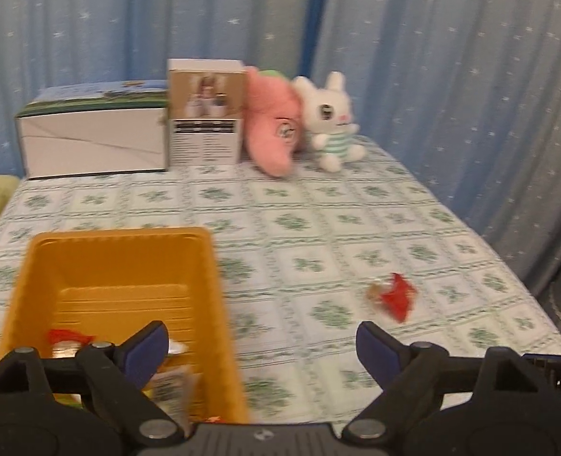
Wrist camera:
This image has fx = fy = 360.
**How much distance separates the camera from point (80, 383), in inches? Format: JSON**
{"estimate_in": 3.2}

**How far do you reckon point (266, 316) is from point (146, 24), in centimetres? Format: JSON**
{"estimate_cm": 80.8}

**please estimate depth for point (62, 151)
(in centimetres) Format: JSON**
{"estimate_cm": 52.9}

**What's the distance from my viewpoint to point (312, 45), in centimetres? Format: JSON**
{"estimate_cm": 77.6}

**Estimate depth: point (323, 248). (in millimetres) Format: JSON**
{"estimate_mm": 512}

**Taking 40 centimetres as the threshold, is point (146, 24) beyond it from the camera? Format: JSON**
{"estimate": true}

